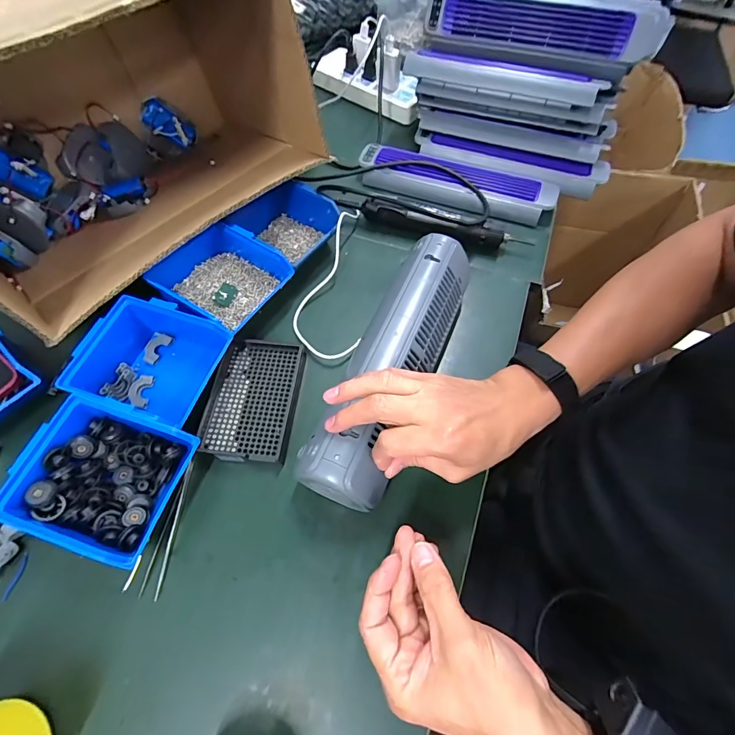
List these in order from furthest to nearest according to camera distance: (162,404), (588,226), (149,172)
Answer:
(588,226), (149,172), (162,404)

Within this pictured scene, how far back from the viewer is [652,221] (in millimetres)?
1095

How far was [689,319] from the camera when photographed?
13.10 inches

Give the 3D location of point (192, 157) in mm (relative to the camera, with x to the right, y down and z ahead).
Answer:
(-271, -325, 595)

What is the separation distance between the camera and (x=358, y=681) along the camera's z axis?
1.038 feet

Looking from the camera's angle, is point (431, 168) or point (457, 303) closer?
point (457, 303)

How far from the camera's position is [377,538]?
14.43 inches

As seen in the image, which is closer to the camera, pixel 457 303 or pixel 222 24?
pixel 457 303

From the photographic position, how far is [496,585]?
17.16 inches

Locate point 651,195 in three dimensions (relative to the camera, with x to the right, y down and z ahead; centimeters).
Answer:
(75.5, -45.9, 102.1)

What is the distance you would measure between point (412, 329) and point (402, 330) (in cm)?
1.2

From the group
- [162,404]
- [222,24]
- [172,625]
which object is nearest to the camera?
[172,625]

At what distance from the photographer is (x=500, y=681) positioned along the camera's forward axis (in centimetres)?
22.8

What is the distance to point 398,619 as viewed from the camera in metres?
0.274

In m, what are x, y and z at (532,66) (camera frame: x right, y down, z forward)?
(0.242, -0.443, 0.565)

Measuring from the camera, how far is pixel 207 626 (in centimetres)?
34.3

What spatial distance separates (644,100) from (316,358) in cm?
163.0

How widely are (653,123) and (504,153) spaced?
1.234 meters

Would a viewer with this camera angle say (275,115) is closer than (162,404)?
No

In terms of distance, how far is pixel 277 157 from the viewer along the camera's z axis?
1.890 feet

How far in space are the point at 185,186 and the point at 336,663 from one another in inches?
24.01

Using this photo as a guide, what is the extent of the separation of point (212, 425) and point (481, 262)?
40.8 cm

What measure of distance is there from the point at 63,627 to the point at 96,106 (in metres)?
0.650
